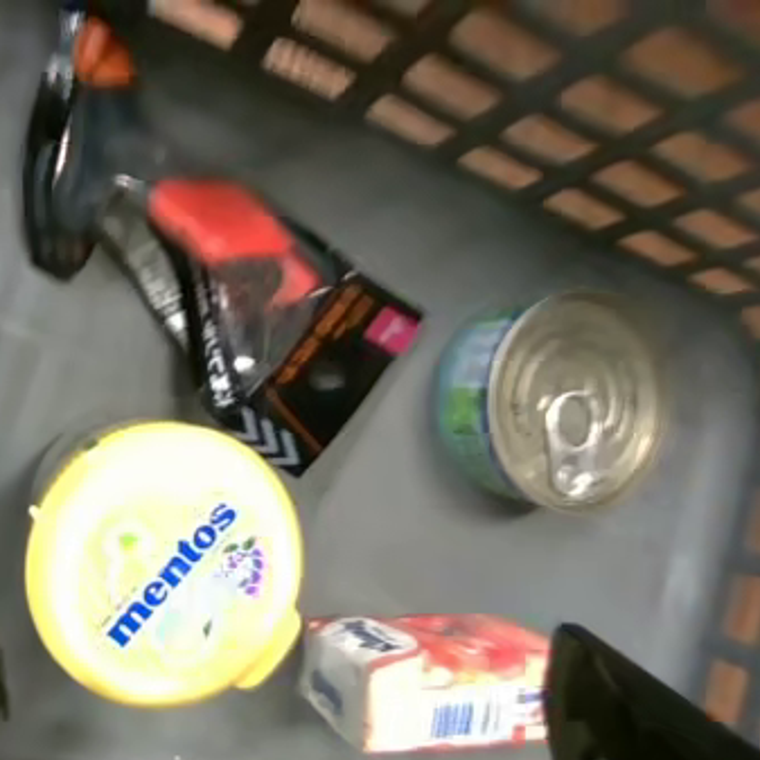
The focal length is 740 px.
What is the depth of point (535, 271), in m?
0.272
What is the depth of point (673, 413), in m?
0.299
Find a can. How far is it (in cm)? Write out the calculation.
Position in the image: (551, 409)
Endpoints: (442, 443), (661, 374)
Size in the image = √((661 - 442)² + (443 - 374)²) = 230 px
True size ≈ 8.1 cm
Depth = focal length · true size / size in the image = 740 · 8.1 / 230 = 26.1 cm
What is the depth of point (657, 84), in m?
0.186
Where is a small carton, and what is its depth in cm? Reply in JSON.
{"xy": [420, 679], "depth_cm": 20.6}
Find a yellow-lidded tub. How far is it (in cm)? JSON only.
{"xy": [165, 544], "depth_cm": 12.9}
